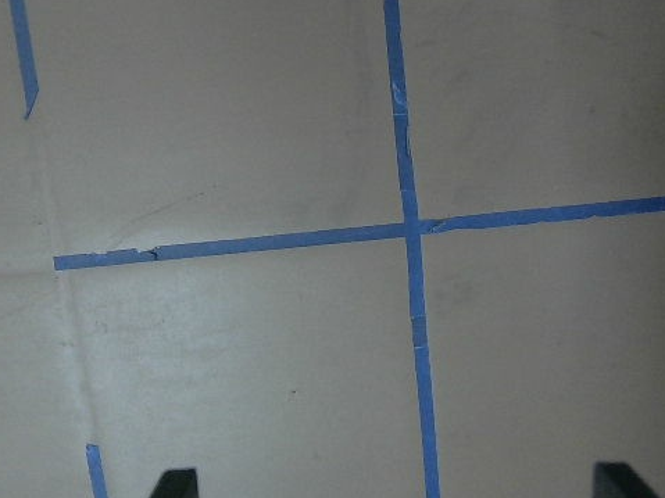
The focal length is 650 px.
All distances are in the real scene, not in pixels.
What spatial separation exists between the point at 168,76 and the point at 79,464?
11.44 inches

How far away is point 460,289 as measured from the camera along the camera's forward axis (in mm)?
447

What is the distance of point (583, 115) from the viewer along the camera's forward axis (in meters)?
0.422

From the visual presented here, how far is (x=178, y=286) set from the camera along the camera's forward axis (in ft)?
1.494

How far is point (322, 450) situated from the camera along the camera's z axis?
47.3 cm

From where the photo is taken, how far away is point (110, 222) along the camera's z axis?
449mm

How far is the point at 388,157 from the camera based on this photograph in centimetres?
43.3

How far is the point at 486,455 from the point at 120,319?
281mm

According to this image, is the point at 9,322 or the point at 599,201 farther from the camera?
the point at 9,322

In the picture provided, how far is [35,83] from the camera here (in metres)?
0.434

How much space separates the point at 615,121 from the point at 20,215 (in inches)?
16.09

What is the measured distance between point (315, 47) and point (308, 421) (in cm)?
26.1

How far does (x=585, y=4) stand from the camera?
41.0cm

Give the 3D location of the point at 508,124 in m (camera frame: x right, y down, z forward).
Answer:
(0.117, -0.083, 0.425)

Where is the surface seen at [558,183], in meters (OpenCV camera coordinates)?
(0.152, -0.044, 0.431)

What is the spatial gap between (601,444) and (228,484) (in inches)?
10.79

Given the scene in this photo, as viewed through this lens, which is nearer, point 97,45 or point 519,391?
point 97,45

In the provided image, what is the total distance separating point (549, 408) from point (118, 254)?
323mm

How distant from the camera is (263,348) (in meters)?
0.461

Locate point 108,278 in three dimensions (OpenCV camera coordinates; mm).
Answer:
(-157, 20, 456)
